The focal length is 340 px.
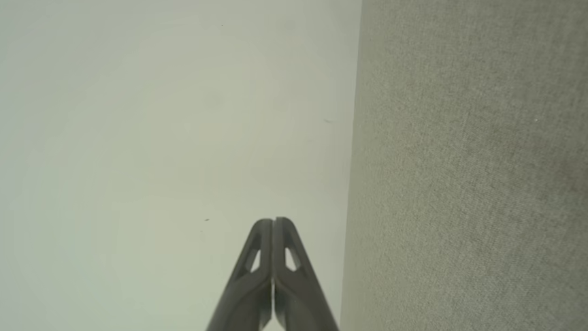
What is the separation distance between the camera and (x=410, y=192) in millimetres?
273

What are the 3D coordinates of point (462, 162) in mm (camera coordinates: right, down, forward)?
(101, -2, 205)

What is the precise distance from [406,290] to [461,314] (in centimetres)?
7.7

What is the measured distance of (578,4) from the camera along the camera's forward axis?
0.14 m

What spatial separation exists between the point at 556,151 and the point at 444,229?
94 mm

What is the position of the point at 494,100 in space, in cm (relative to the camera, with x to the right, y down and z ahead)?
(10.2, -3.3, 17.9)

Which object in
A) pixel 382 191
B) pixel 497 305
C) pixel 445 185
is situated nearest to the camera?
pixel 497 305

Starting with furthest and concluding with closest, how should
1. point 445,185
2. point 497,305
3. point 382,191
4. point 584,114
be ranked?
point 382,191 > point 445,185 > point 497,305 > point 584,114

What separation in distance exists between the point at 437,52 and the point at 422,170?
0.261 feet

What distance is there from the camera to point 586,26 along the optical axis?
0.13m

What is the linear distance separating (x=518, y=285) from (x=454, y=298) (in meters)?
0.06

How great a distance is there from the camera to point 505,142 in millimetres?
170

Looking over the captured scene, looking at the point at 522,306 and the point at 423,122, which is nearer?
the point at 522,306

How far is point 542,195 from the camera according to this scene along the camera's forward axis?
0.15 metres

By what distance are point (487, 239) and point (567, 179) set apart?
0.06 meters

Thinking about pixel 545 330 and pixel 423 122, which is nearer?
pixel 545 330

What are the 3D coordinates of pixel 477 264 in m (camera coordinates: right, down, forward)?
(0.106, 0.056, 0.187)

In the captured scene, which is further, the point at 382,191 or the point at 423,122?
the point at 382,191

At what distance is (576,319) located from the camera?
0.13 metres

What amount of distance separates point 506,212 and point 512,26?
88 mm

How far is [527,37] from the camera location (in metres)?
0.16

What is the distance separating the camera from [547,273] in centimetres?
14.3

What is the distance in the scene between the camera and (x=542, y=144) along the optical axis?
149 mm
